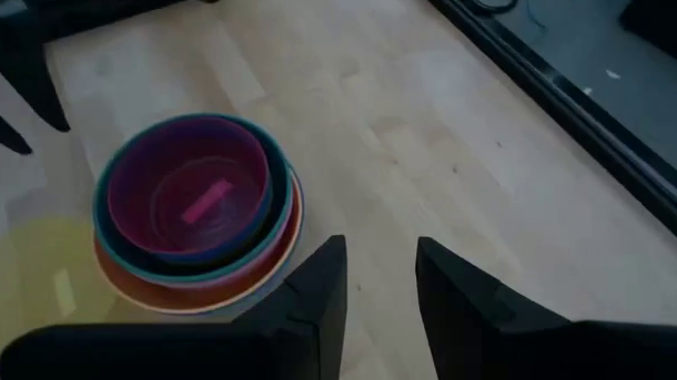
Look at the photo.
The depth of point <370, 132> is 44.2 cm.
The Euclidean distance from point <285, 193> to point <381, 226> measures 13.5 cm.
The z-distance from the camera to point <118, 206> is 27.2 cm.
